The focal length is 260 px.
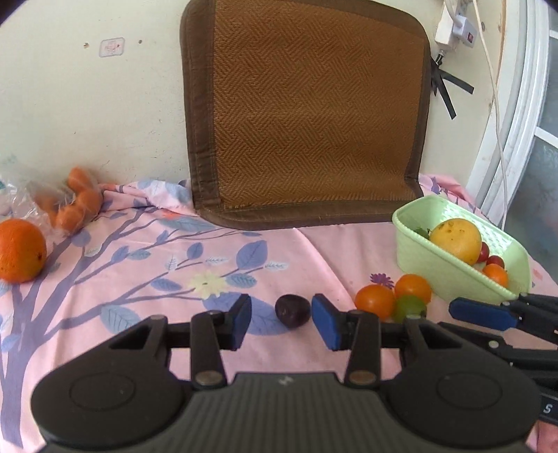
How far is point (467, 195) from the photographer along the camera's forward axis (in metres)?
0.471

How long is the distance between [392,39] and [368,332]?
1.323 ft

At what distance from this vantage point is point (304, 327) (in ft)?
0.604

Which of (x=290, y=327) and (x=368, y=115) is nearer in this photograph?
(x=290, y=327)

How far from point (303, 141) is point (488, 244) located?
30.3 centimetres

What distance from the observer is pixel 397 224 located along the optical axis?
234 mm

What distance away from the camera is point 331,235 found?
11.94 inches

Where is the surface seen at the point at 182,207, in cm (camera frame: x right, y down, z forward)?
(-12.8, -4.1, 30.4)

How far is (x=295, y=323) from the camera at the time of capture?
17.4 centimetres

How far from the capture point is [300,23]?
0.793ft

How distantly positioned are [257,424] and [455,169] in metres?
0.646

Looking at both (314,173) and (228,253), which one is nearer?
(228,253)

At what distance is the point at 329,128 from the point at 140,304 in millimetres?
316

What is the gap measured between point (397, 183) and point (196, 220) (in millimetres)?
340

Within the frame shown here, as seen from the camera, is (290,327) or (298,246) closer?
(290,327)

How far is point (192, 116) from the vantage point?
0.286 metres

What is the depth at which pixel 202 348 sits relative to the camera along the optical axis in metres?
0.072

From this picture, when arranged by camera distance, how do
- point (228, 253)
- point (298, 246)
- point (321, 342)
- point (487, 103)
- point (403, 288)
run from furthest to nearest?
point (487, 103), point (298, 246), point (228, 253), point (403, 288), point (321, 342)

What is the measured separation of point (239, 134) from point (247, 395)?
1.046 ft

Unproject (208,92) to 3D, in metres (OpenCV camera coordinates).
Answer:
(-0.094, -0.181, 0.273)

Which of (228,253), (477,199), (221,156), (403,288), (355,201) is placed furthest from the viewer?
(477,199)

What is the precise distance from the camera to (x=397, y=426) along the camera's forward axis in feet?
0.136

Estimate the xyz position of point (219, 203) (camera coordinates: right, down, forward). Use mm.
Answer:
(-84, -46, 322)
